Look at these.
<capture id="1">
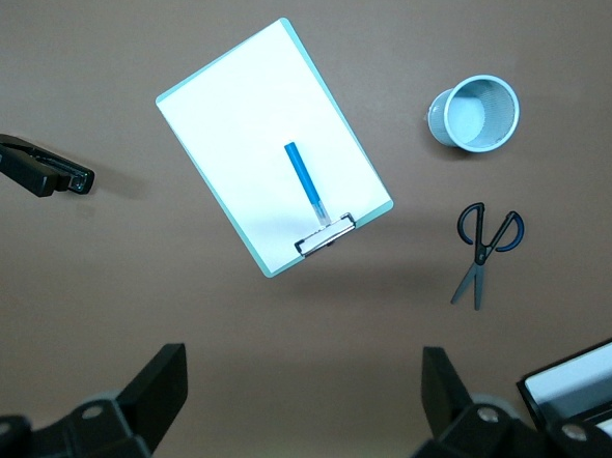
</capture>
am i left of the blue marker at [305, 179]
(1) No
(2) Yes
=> 1
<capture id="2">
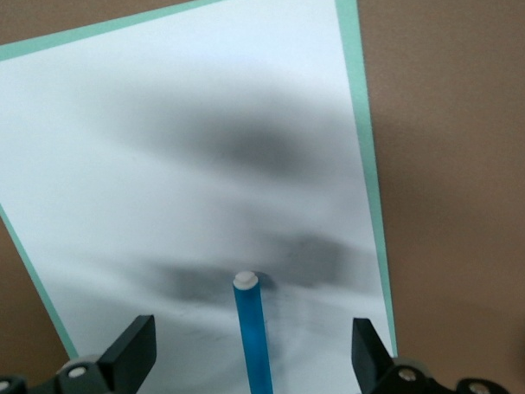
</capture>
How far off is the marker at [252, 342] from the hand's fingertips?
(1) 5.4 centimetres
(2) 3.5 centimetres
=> 1
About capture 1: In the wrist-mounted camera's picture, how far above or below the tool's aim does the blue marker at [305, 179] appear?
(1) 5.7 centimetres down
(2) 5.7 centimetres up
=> 2
